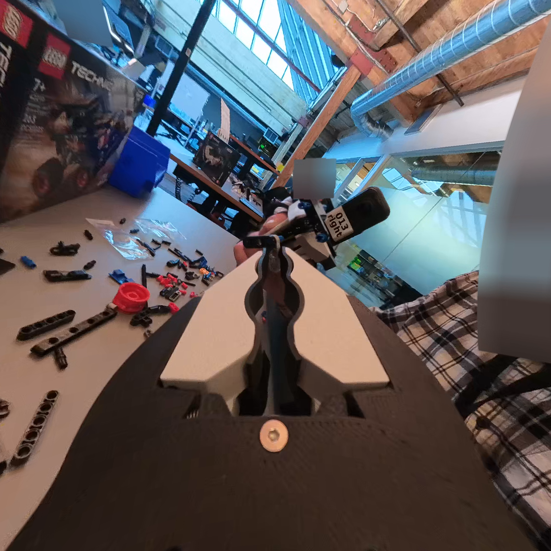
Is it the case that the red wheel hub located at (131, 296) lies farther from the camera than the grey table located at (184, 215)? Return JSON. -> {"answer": false}
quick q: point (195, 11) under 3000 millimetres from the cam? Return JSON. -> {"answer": false}
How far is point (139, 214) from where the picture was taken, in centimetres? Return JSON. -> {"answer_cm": 44.0}
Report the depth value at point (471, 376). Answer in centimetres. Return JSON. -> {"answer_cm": 28.2}
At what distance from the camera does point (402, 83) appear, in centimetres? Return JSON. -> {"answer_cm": 265.8}
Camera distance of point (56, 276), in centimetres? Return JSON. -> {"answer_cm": 22.3}
